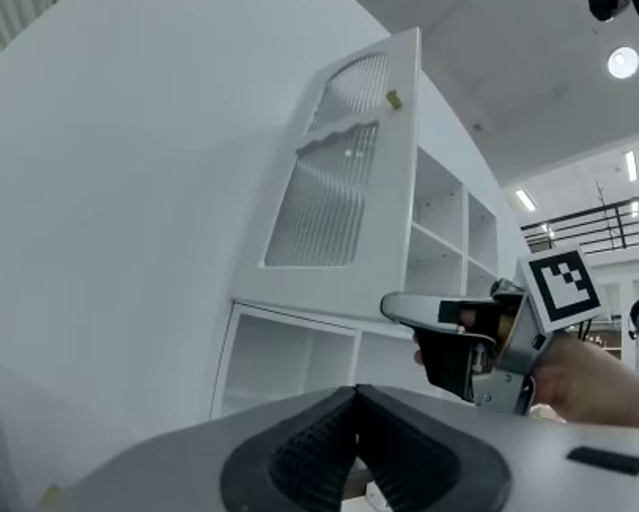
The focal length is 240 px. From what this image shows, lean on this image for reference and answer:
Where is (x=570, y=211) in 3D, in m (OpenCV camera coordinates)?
(5.817, -1.115, 3.762)

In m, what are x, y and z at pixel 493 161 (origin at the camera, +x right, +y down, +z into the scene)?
(3.746, -2.133, 4.210)

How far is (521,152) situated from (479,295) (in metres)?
5.169

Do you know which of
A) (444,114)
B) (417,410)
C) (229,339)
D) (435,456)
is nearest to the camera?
(435,456)

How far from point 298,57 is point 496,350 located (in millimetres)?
1189

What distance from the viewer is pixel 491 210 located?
3.040ft

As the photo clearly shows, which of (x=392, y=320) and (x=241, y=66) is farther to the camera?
(x=241, y=66)

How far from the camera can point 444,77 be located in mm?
3558

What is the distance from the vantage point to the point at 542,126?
3.236 metres

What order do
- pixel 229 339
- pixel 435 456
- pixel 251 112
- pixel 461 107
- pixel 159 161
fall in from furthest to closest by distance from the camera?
1. pixel 461 107
2. pixel 251 112
3. pixel 159 161
4. pixel 229 339
5. pixel 435 456

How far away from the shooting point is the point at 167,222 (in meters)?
0.539

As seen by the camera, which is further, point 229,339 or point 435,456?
point 229,339

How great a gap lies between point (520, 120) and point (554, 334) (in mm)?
5760

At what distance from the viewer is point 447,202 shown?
34.70 inches

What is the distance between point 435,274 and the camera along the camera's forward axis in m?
0.825

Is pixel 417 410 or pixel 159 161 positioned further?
pixel 159 161

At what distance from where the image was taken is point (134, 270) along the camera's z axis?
48.0 centimetres

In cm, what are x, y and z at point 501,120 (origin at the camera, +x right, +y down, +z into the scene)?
(358.6, -281.9, 362.8)

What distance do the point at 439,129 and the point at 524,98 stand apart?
4246 mm

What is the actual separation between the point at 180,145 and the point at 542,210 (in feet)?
23.097

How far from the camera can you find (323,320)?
1.585 ft

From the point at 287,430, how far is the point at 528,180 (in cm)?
672.2

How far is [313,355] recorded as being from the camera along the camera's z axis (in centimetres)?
66.2
